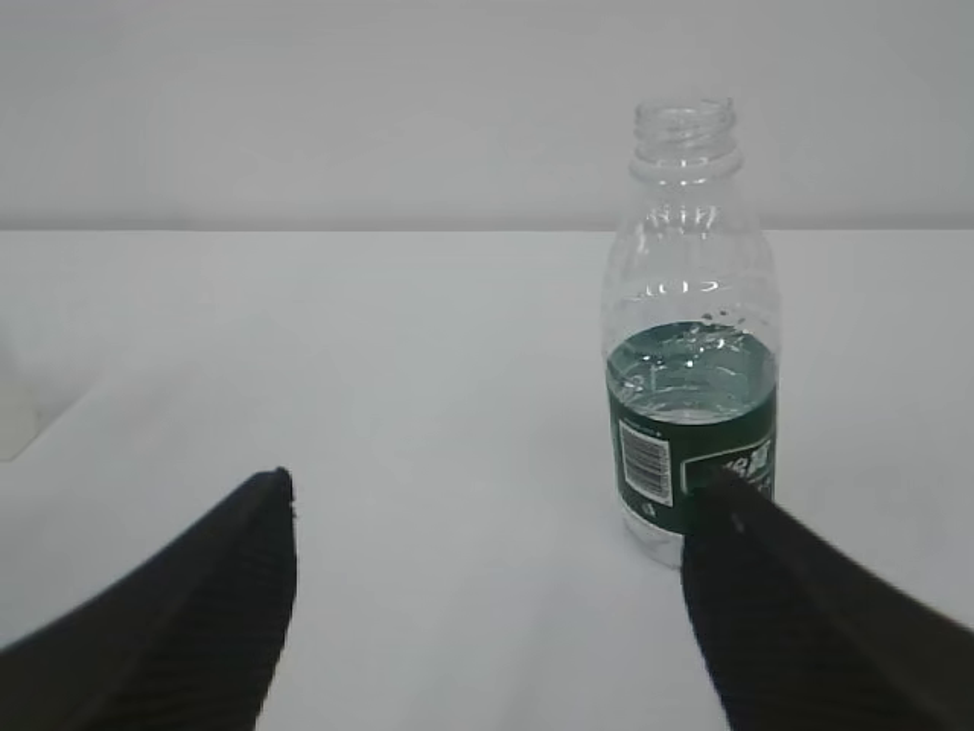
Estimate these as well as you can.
**Question:** How far is the bottle at x=694, y=366 beyond where the jaws currently end, along the gripper axis? Use centimeters. Number only.
**Answer:** 11.7

**Question:** If the hand keeps moving straight where it points, how far until the fingertips are level with the dark green label at x=694, y=457? Use centimeters. Number only.
**Answer:** 11.5

**Question:** If I wanted my jaws lined up with the dark green label at x=694, y=457, how far would I slide sideways? Use centimeters.
**Answer:** 7.4 right

**Question:** Is the bottle at x=694, y=366 sitting left or right of the fingertips?
**Answer:** right

